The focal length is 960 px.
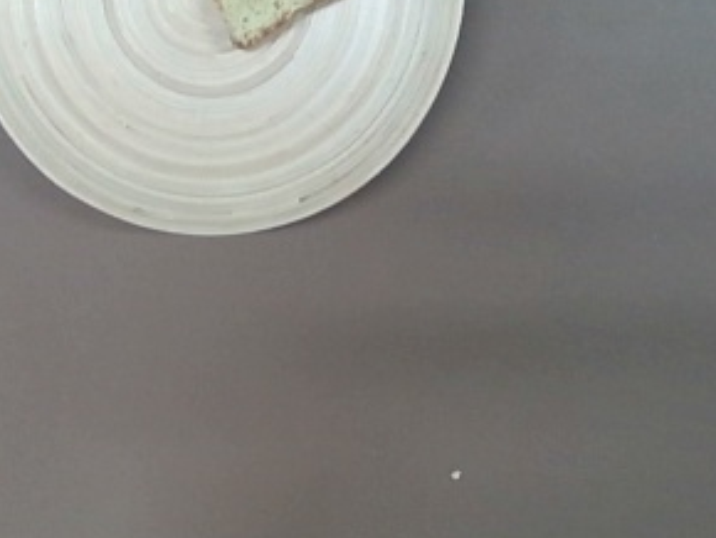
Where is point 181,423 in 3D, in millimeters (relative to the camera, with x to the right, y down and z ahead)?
(-123, 107, 657)

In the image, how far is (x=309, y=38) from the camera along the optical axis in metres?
0.60

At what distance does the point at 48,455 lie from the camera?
2.131ft

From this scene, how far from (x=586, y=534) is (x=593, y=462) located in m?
0.05

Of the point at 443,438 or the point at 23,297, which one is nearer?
the point at 23,297

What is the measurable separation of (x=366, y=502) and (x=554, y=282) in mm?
200

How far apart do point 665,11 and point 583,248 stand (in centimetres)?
15.8

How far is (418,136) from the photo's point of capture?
2.102ft

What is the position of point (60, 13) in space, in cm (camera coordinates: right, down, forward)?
(-18.5, -16.0, 57.4)

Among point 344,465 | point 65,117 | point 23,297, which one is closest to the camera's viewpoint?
point 65,117

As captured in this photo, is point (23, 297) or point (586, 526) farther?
point (586, 526)

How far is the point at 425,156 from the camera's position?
2.111 ft

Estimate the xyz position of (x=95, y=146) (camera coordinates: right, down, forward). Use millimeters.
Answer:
(-165, -77, 585)

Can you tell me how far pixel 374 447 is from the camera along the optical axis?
2.227 ft

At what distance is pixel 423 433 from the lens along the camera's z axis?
68.1cm

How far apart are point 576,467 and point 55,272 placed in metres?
0.39

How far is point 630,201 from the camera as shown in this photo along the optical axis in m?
0.67

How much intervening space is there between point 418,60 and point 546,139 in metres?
0.11

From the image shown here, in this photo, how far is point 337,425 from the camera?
2.205ft

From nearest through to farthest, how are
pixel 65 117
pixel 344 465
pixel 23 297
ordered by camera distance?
pixel 65 117
pixel 23 297
pixel 344 465

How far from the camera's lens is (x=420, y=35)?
1.926 ft

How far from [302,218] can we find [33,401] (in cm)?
22.5

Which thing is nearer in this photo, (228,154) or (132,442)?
(228,154)
